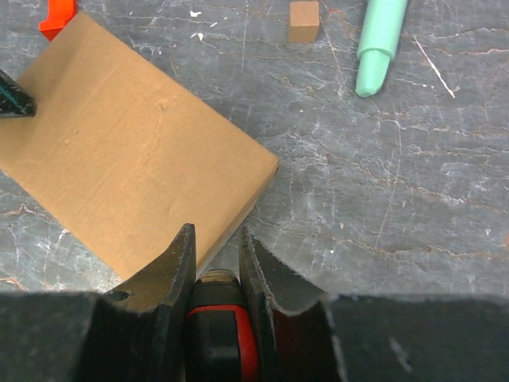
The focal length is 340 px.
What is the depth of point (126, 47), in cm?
23.0
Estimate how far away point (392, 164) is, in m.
0.304
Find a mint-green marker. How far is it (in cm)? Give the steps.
Location: (373, 49)
Edge pixels: (359, 43), (395, 51)
Span in the image = √((395 − 359)² + (51 − 43)²) = 37 px
True span ≈ 3.0 cm
Depth = focal length × true span ÷ span in the image = 340 × 3.0 ÷ 37 = 27.6 cm
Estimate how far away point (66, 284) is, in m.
0.305
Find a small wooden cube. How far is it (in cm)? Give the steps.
Location: (303, 20)
Edge pixels: (289, 21), (320, 21)
Span in the image = 320 − 289 = 31 px
True span ≈ 2.6 cm
Depth = focal length × true span ÷ span in the image = 340 × 2.6 ÷ 31 = 28.5 cm
